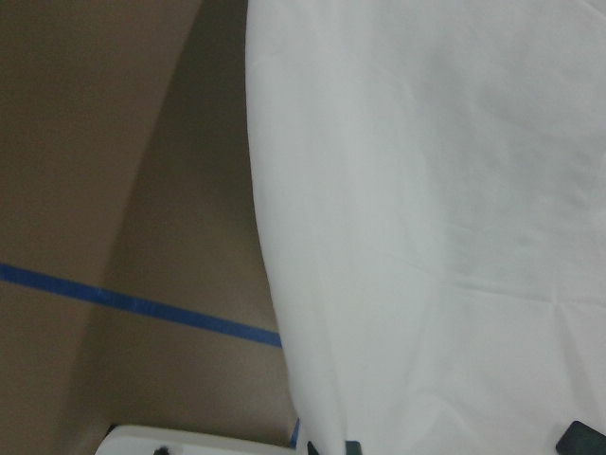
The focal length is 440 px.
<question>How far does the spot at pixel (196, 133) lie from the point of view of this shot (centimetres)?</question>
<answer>26.6</answer>
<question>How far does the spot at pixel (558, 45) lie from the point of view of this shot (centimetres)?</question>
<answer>31.4</answer>
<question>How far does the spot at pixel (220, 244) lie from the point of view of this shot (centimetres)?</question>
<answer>28.4</answer>
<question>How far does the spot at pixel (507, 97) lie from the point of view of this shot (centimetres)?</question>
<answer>30.9</answer>
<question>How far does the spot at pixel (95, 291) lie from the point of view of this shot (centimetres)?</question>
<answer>26.5</answer>
